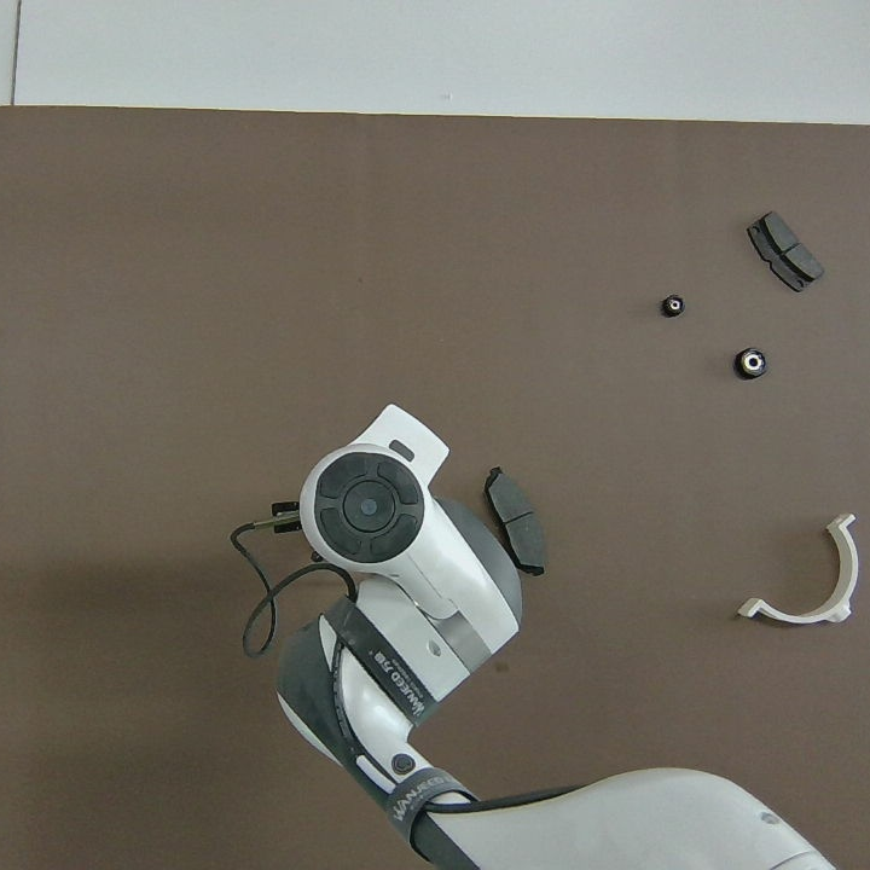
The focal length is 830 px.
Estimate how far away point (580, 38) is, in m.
0.956
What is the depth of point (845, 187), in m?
0.926
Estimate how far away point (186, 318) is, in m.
0.895
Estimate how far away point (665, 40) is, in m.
0.954
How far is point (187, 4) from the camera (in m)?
0.958
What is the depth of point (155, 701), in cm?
84.4
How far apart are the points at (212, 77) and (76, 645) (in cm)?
63.9
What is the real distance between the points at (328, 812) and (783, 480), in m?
0.588
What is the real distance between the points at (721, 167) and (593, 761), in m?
0.660
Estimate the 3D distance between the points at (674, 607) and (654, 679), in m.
0.077
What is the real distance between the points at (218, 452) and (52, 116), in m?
0.424
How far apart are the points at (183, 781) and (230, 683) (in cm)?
10.4
